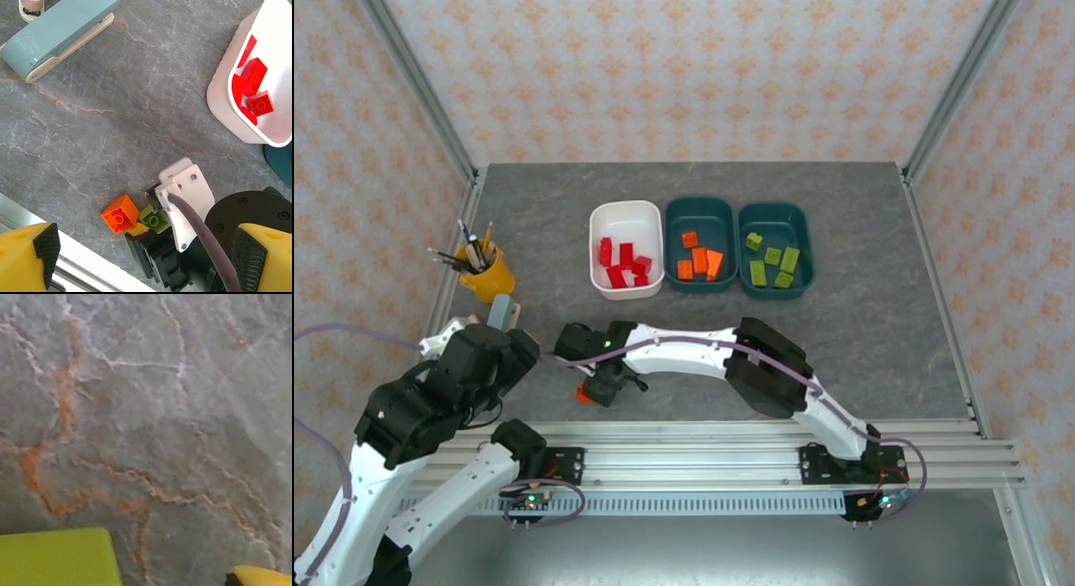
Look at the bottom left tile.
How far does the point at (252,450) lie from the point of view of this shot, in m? The camera is 0.098 m from the point at (252,450).
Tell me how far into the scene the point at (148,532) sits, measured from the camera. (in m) The camera is 0.099 m from the point at (148,532).
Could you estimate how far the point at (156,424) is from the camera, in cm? That's 9.4 cm.
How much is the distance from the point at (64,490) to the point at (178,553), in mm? 24 mm
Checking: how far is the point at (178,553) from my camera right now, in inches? Roughly 4.0 in.
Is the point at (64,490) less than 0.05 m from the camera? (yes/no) no
